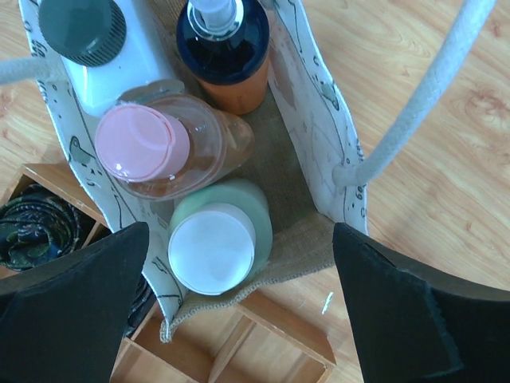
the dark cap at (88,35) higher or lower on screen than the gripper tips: higher
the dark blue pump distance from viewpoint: 15.7 cm
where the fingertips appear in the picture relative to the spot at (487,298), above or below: above
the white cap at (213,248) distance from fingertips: 2.6 cm
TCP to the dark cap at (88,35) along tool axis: 6.0 cm
